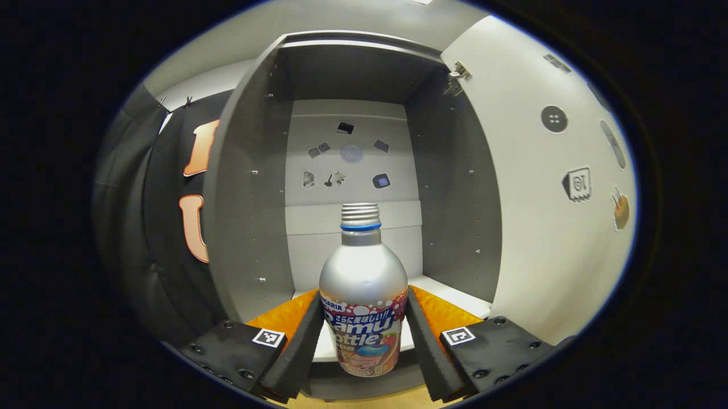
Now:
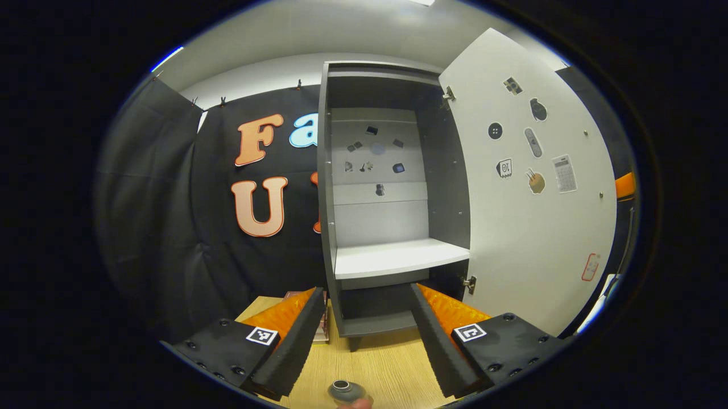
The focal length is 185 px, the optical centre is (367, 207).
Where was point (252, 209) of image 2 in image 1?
[199, 228]
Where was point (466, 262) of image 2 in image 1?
hidden
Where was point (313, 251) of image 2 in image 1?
hidden
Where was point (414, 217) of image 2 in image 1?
[402, 250]
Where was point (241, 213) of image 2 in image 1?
[189, 233]
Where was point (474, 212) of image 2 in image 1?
[507, 253]
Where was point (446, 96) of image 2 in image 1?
[455, 75]
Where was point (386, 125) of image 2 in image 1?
[365, 121]
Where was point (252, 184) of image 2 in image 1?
[199, 199]
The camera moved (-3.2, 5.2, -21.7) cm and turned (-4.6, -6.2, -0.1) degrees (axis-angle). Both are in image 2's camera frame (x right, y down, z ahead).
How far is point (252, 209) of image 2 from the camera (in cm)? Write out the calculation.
In image 1: (199, 228)
Lens distortion: too large to triangulate
Depth: about 78.6 cm
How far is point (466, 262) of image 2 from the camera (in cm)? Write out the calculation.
In image 1: hidden, so can't triangulate
Depth: about 43.2 cm
